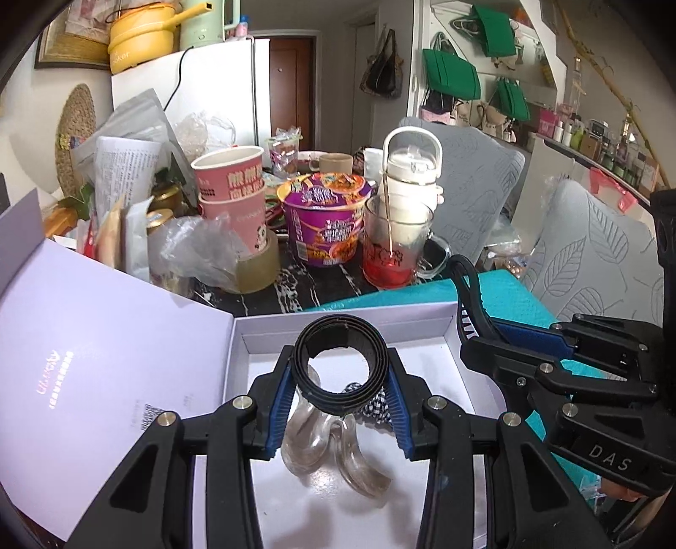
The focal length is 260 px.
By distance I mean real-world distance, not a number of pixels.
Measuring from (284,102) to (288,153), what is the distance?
3.180 metres

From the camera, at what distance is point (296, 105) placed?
9.541 feet

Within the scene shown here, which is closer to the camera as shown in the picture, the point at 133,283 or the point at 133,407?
the point at 133,407

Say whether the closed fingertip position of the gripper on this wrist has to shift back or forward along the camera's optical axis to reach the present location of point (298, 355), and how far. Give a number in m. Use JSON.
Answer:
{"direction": "back", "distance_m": 0.028}

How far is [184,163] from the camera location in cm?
35.4

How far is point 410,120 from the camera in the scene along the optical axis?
66.9 centimetres

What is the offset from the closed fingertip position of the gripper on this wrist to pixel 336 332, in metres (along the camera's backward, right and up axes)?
(0.015, 0.000, 0.014)

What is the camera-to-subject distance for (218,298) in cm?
32.3

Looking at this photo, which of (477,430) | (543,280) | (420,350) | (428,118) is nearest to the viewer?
(477,430)

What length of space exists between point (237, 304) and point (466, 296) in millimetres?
270

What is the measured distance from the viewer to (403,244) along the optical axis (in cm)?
28.9

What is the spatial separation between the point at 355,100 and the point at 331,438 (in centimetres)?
288.8

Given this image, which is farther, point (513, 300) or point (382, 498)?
point (513, 300)

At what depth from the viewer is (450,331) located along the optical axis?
257 mm

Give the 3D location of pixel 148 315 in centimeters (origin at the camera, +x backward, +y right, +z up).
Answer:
(-16.0, -14.4, -2.3)

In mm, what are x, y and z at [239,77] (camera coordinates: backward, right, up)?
(-536, -284, 612)

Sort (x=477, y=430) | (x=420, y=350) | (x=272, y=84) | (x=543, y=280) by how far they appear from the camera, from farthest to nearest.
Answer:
(x=272, y=84), (x=543, y=280), (x=420, y=350), (x=477, y=430)

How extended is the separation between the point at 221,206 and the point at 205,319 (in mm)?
129

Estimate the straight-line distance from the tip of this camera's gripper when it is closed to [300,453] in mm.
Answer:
85

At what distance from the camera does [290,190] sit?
1.126 ft

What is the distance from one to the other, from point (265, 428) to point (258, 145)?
83.8cm

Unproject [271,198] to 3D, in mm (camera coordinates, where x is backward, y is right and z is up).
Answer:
(-456, -122, 164)

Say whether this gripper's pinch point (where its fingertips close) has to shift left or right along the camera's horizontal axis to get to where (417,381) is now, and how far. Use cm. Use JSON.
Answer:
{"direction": "right", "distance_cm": 3.0}

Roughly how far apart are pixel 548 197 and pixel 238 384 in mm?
1632

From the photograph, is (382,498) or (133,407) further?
(382,498)

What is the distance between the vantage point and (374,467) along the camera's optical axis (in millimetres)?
172

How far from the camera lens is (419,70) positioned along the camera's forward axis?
1.186 meters
